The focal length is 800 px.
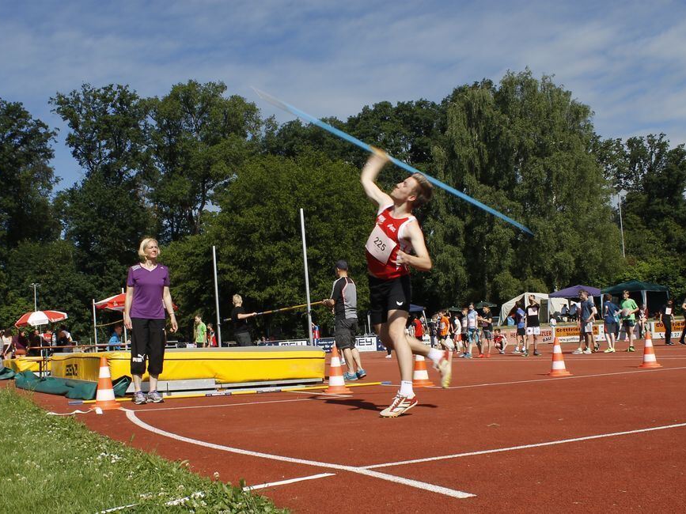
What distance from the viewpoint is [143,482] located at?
415 cm

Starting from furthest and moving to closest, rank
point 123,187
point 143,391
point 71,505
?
point 123,187
point 143,391
point 71,505

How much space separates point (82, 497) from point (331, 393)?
6488 mm

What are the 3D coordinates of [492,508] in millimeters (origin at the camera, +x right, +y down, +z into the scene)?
(679, 1145, 3613)

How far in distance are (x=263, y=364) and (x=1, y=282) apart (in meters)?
68.3

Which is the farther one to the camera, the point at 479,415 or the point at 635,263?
the point at 635,263

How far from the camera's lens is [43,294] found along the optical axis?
236 feet

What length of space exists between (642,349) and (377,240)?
19798 mm

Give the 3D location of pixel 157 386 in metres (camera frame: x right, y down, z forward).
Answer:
(-2.47, 1.73, 10.65)

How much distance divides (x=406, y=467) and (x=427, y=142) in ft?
210

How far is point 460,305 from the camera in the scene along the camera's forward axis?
53646 mm

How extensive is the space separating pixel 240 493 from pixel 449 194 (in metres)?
49.8

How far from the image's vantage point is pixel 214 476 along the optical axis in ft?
14.4

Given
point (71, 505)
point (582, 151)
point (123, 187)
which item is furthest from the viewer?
point (123, 187)

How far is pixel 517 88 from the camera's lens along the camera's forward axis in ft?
170

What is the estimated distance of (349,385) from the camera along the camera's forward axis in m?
11.6

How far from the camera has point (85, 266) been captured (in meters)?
70.2

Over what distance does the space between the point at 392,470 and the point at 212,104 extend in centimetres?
6452

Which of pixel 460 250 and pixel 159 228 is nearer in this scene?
pixel 460 250

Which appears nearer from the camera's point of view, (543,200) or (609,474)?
(609,474)

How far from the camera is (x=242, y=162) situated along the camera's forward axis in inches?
2504

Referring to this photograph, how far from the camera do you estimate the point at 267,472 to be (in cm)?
467

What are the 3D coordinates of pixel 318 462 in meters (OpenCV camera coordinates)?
(-0.15, 1.27, 4.95)
